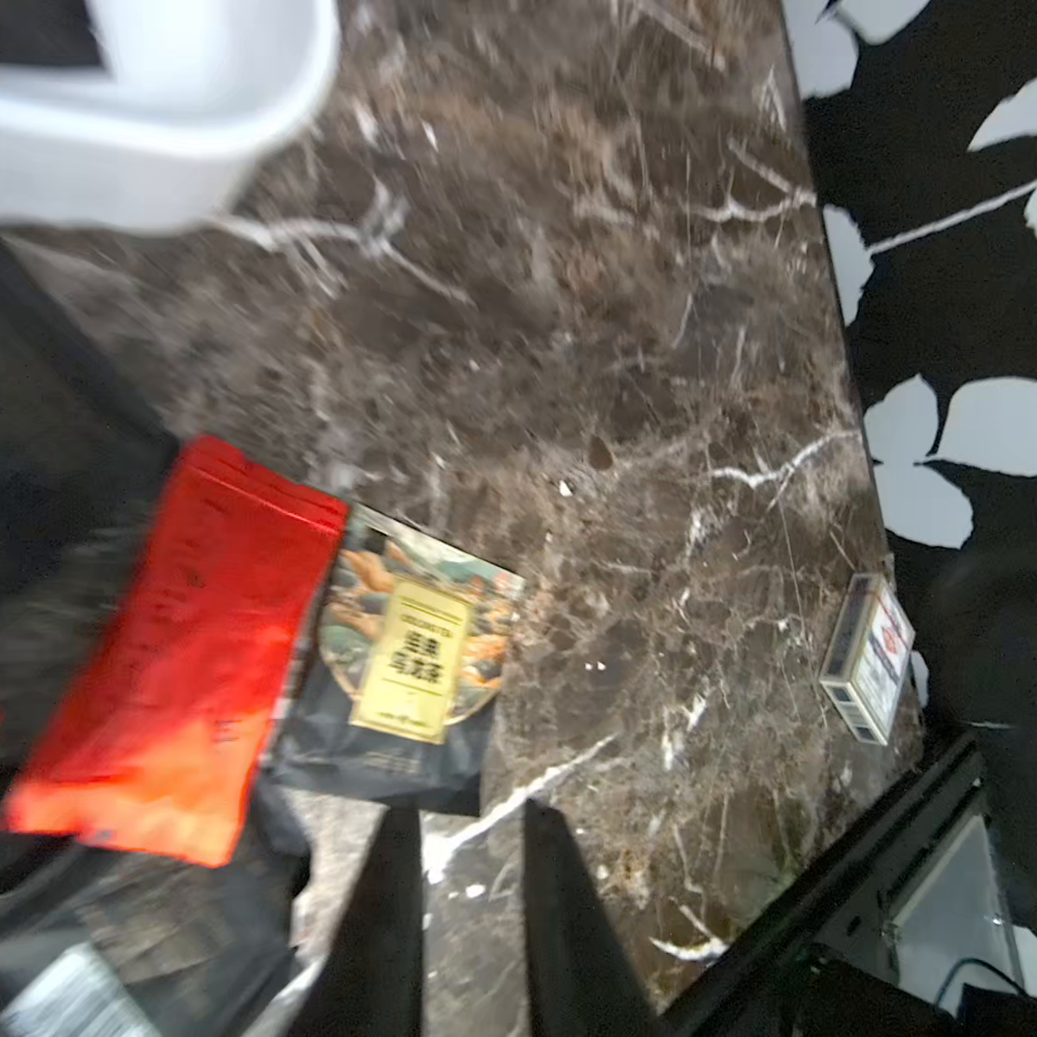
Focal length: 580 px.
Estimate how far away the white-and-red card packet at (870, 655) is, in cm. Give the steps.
Real size ≈ 9.9 cm
Edges: (848, 728), (893, 586)
Apparent size = √((893 − 848)² + (728 − 586)²) = 149 px
Distance = focal length × real size ÷ apparent size = 580 × 9.9 ÷ 149 = 38.5 cm
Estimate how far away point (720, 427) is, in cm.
35.1
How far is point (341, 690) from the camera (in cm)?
20.5
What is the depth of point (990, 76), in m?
0.438
